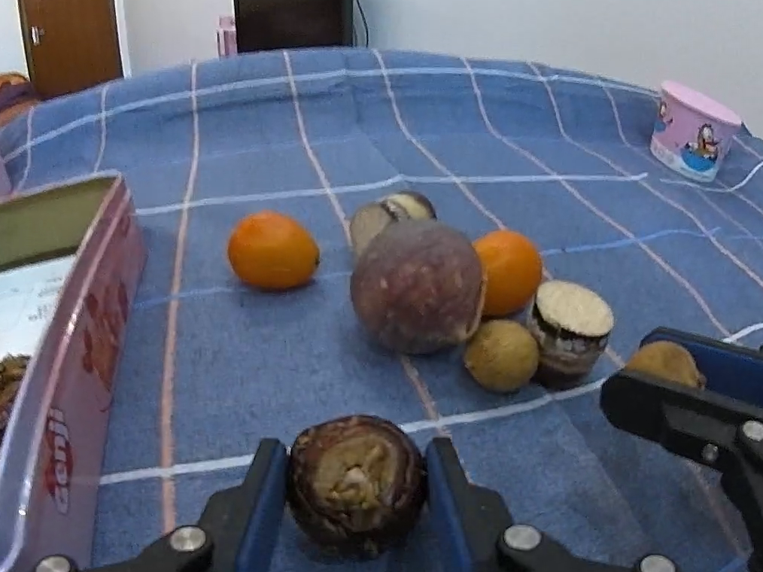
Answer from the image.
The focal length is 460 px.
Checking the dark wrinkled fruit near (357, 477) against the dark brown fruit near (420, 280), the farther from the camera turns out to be the dark brown fruit.
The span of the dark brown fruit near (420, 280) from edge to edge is 4.6 cm.
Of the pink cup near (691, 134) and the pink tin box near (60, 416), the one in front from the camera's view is the pink tin box.
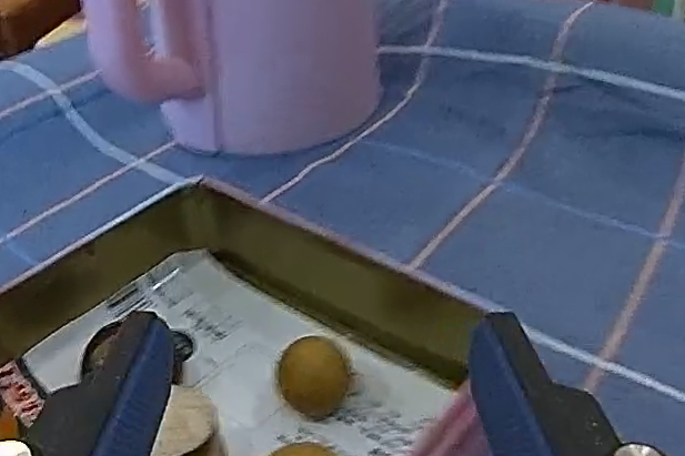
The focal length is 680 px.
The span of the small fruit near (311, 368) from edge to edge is 2.5 cm.
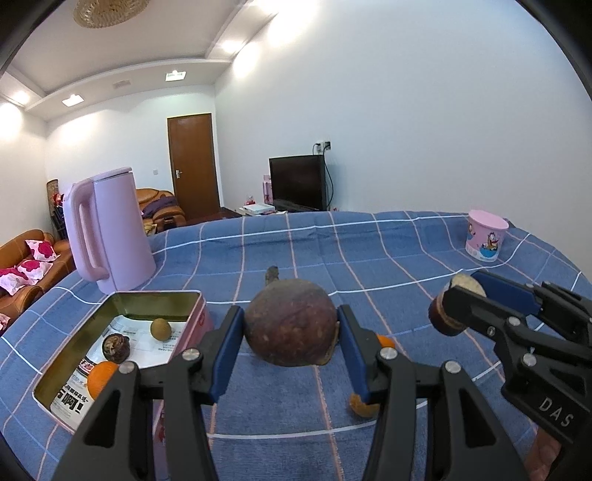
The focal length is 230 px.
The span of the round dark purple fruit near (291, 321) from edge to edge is 4.5 cm.
